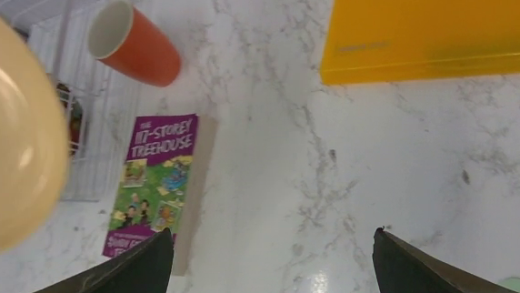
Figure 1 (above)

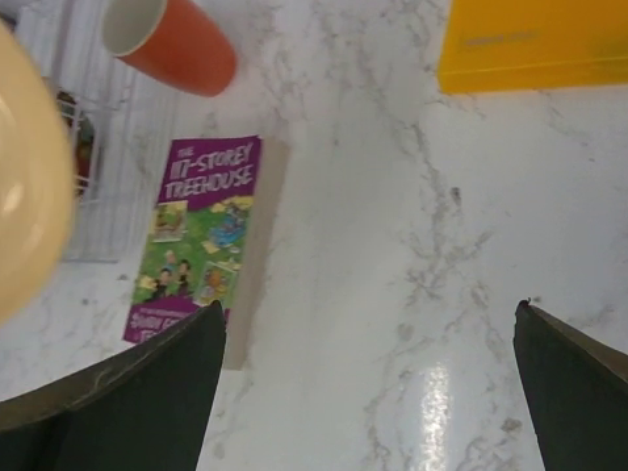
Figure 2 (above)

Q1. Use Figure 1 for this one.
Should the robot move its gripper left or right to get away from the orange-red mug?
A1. Right.

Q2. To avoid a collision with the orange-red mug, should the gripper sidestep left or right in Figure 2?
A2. Right.

